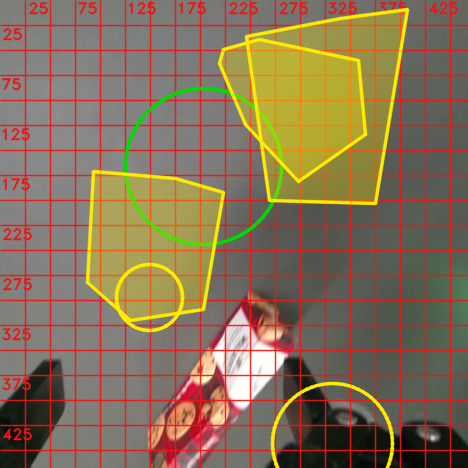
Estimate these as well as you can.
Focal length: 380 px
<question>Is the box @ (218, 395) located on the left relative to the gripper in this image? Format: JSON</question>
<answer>{"estimate": false}</answer>
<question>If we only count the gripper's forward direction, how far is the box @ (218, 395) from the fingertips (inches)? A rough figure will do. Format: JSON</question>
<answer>{"estimate_in": 9}</answer>
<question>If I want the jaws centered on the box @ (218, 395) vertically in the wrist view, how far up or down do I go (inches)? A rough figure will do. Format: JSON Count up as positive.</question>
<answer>{"up_in": -6}</answer>
